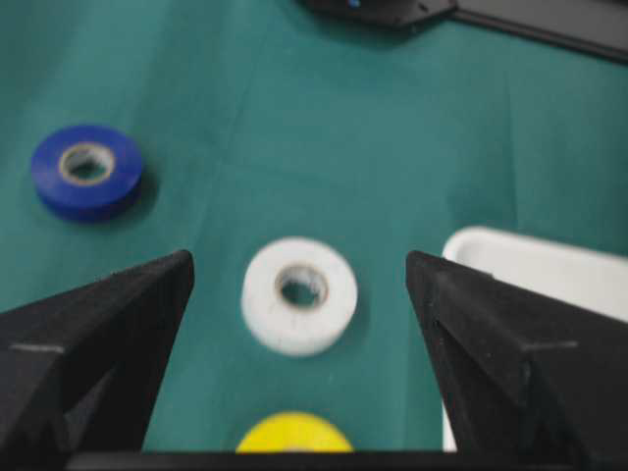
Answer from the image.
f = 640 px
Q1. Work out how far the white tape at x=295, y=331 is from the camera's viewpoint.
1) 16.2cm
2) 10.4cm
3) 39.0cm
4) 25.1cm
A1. 3) 39.0cm

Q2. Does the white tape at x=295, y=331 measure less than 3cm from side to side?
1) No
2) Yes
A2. 1) No

